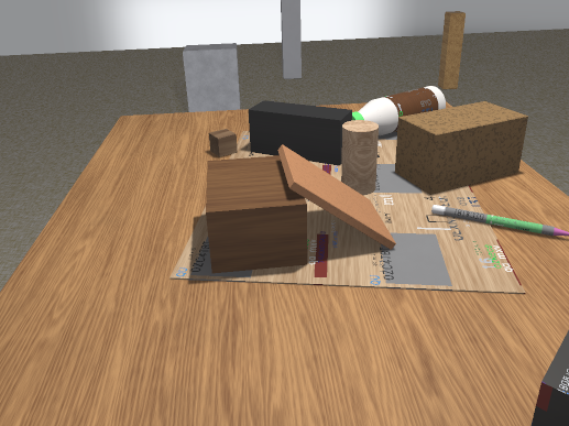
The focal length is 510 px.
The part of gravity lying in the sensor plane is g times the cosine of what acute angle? 29°
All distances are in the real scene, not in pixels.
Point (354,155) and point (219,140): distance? 19.2 cm
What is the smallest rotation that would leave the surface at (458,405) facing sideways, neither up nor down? 90°
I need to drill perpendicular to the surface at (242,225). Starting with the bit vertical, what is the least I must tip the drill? 90°
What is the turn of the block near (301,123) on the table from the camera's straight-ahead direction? 64°
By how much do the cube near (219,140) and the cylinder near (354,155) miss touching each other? 16.0 cm
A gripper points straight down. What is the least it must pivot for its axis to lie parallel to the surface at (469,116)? 90°
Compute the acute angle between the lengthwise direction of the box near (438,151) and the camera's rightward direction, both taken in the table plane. 24°
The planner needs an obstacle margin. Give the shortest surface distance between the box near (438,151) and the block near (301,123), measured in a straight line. 6.5 cm
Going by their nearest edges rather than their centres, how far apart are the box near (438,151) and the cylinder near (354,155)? 3.8 cm
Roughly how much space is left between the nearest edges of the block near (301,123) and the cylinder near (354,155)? 4.3 cm
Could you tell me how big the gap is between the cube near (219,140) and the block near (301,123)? 1.7 cm
